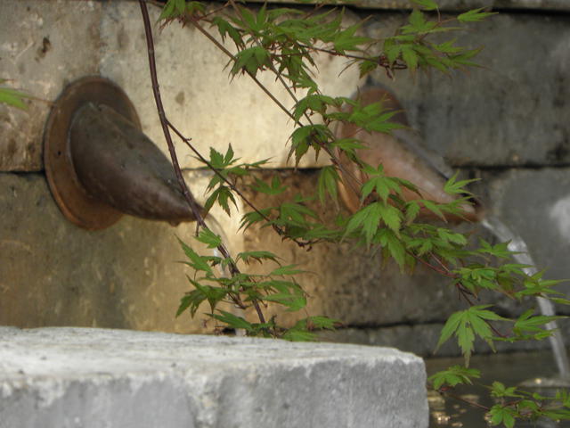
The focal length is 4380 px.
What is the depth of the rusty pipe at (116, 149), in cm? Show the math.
Endpoints: (96, 74), (96, 230)
Real size ≈ 17.9 cm
Size in pixels = 230 - 74 = 156 px
Distance = focal length · real size / size in pixels = 4380 · 17.9 / 156 = 502.6 cm
